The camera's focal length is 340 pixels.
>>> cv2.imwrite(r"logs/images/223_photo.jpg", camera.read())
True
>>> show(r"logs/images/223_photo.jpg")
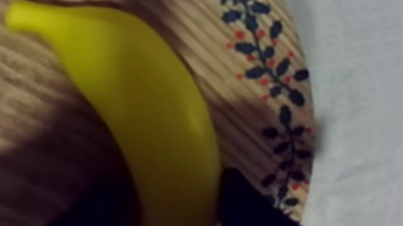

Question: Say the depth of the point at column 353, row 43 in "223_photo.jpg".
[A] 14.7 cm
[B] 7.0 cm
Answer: A

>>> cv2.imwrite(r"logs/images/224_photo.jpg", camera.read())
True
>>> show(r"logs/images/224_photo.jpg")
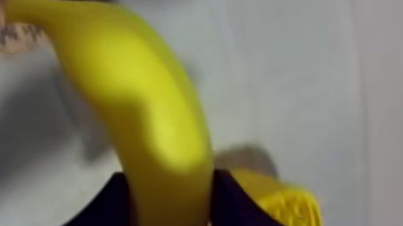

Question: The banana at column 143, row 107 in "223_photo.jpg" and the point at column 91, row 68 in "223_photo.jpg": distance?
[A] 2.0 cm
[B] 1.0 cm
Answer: A

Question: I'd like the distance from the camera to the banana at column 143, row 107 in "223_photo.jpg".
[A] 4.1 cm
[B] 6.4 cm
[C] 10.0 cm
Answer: C

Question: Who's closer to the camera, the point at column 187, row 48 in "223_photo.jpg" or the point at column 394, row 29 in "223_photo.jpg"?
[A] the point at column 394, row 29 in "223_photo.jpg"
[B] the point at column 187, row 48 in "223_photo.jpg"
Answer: B

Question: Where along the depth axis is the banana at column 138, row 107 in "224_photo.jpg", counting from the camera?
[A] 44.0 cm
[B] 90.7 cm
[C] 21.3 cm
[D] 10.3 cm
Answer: D

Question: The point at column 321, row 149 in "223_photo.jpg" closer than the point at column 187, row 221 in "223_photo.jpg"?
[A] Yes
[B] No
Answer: B

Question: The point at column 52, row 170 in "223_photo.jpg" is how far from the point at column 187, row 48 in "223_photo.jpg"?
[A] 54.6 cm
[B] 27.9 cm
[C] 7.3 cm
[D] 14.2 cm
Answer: C

